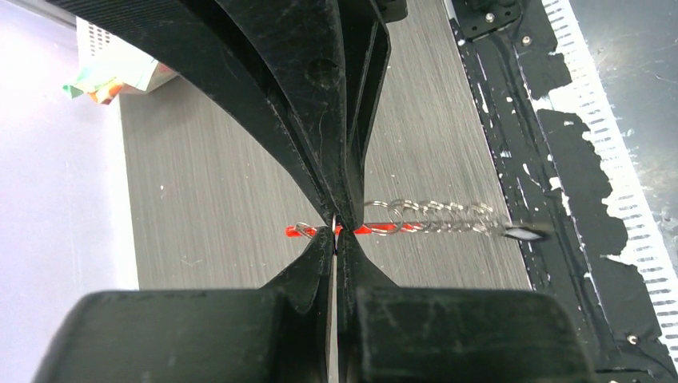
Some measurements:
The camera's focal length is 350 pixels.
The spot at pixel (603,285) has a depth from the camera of 366 mm.
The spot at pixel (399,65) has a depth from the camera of 490 mm.
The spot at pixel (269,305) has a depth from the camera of 36 mm.
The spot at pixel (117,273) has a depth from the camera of 709 mm.
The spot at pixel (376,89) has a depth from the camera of 143 mm.
